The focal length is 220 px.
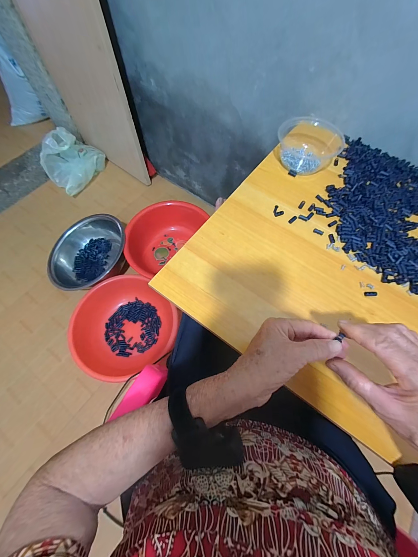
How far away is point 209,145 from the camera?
2.704 feet

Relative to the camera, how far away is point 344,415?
307mm

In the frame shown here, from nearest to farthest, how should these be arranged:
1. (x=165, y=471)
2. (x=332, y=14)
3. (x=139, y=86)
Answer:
(x=165, y=471)
(x=332, y=14)
(x=139, y=86)

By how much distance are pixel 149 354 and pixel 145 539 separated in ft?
2.05

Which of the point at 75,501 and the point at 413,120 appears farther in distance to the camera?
the point at 413,120

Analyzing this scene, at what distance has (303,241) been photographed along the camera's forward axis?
0.43m

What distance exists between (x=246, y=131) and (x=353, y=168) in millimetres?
359

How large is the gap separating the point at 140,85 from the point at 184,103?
214mm

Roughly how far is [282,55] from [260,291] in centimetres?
55.1

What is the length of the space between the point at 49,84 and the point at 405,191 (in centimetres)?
140.9

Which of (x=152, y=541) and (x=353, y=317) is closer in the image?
(x=152, y=541)

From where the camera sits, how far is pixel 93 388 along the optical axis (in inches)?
29.39

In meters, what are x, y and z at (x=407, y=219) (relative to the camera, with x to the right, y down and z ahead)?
(0.406, -0.121, 0.452)

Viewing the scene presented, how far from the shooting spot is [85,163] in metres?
1.03

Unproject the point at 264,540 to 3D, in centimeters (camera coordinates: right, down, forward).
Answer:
(5.0, 23.9, 20.2)

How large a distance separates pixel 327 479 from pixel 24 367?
97.1 cm

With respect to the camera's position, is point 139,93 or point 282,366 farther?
point 139,93

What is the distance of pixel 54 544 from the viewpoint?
175 mm

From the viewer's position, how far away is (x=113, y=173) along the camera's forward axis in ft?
3.81

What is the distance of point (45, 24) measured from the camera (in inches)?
28.55

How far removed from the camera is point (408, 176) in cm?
50.0

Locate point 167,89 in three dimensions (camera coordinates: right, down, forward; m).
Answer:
(-0.143, -0.643, 0.752)

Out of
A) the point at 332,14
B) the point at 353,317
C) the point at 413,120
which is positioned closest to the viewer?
the point at 353,317
